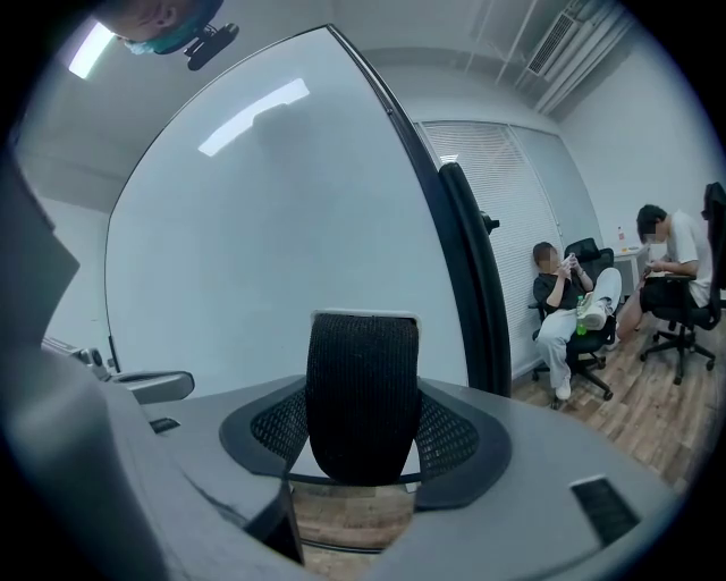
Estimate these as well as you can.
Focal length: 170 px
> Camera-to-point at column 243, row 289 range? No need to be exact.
16 centimeters
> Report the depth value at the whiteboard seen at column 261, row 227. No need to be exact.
15 centimeters
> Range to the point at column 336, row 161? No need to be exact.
14 centimeters
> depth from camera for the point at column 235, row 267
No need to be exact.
16 centimeters
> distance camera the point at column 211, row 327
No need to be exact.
16 centimeters
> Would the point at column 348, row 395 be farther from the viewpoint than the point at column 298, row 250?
Nope
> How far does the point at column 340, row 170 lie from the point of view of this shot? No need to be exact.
14 centimeters
